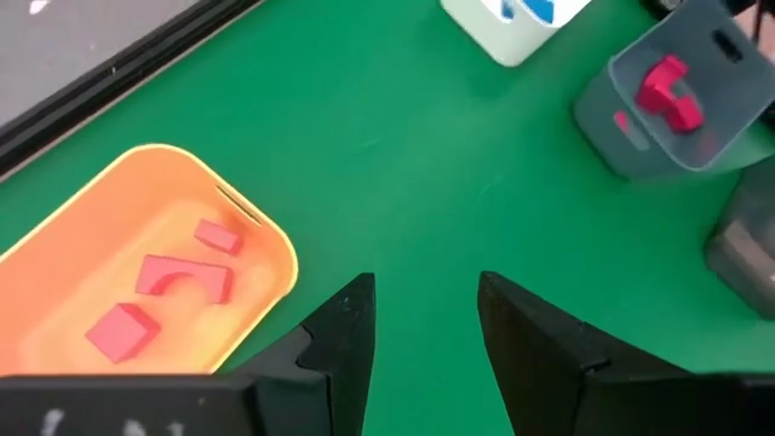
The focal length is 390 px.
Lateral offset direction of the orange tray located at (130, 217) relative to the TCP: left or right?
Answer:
left
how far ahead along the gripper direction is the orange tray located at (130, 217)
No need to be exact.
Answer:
About 7 in along the axis.
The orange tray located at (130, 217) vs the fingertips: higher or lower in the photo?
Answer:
In the photo, the orange tray located at (130, 217) appears higher than the fingertips.
